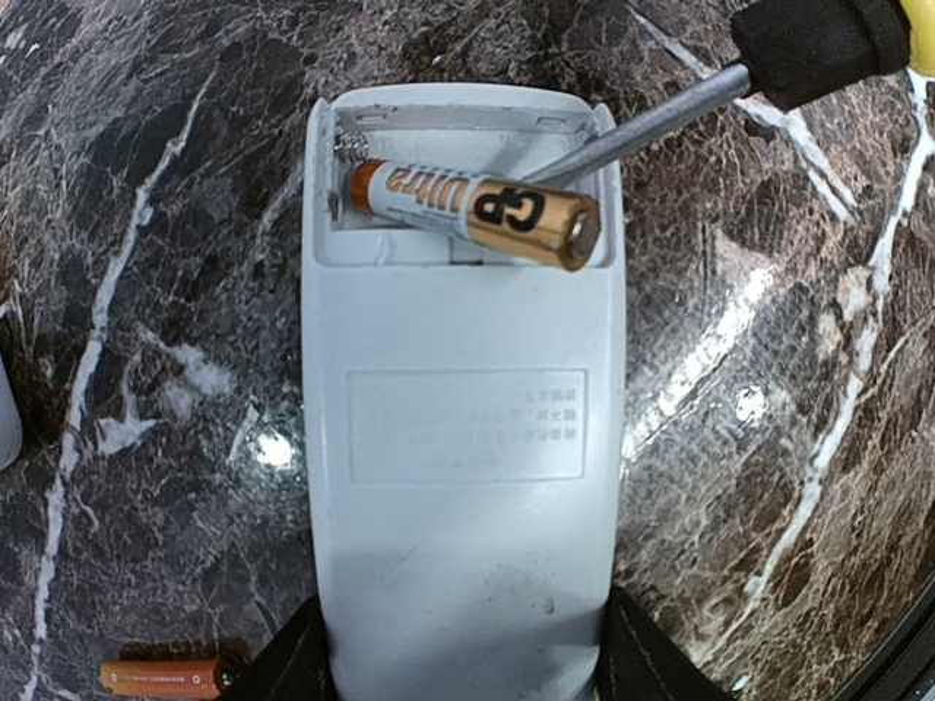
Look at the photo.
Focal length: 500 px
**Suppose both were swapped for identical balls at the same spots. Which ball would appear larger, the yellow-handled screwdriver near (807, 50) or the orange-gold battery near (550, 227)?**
The yellow-handled screwdriver.

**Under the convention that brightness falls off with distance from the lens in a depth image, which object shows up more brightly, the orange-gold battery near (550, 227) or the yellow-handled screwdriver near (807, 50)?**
The yellow-handled screwdriver.

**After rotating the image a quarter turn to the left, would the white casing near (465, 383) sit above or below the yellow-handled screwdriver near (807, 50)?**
Below.

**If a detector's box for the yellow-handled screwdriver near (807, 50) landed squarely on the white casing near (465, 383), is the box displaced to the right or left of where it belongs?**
Left.

